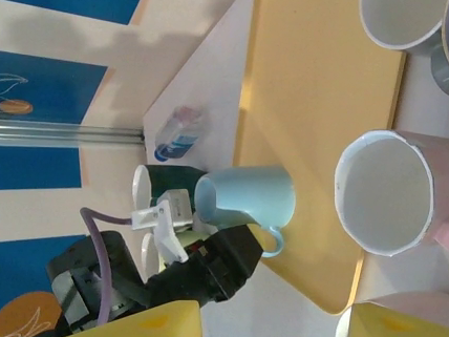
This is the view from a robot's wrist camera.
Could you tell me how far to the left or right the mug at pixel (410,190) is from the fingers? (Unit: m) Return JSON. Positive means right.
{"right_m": 0.114}

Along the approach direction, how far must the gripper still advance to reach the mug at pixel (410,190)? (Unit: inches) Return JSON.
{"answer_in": 9.2}

